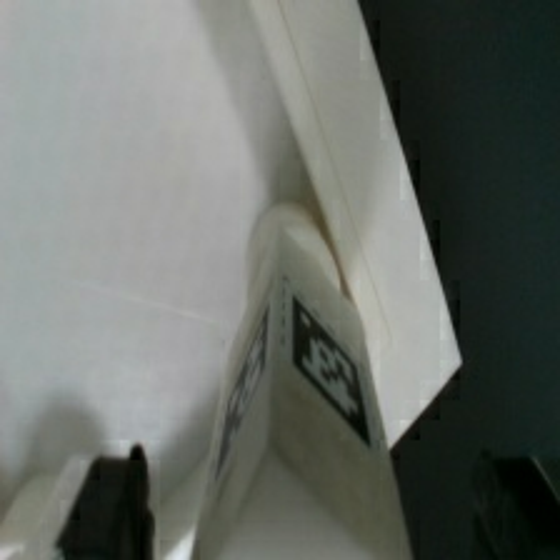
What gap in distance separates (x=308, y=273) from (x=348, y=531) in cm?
5.6

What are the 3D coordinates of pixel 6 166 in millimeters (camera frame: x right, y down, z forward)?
(-98, -22, 140)

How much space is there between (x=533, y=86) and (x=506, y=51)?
1.5cm

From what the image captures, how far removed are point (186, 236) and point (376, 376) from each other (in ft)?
0.252

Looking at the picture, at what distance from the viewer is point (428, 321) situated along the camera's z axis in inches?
5.53

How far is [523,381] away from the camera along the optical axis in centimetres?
18.2

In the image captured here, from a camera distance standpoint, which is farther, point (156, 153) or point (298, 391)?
point (156, 153)

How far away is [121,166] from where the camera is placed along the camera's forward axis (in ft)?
0.473

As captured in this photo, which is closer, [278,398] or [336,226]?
[278,398]

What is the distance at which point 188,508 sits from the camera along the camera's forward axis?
6.01 inches

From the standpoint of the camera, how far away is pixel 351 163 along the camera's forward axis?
5.04 inches

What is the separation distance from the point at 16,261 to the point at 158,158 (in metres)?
0.056

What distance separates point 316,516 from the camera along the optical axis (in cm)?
6.2

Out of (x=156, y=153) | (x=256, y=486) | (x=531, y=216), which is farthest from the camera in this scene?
(x=531, y=216)

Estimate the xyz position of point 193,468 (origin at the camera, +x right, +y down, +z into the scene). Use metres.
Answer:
(-0.038, 0.046, 0.166)

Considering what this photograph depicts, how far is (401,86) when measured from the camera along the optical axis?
154mm

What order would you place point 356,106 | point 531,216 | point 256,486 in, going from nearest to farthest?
point 256,486 → point 356,106 → point 531,216

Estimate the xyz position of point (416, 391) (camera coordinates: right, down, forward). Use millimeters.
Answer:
(48, 24, 144)

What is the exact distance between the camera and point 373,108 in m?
0.126

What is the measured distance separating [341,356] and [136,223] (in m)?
0.088

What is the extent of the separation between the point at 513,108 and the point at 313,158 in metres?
0.092

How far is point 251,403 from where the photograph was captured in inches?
3.09

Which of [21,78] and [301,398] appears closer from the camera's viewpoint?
[301,398]
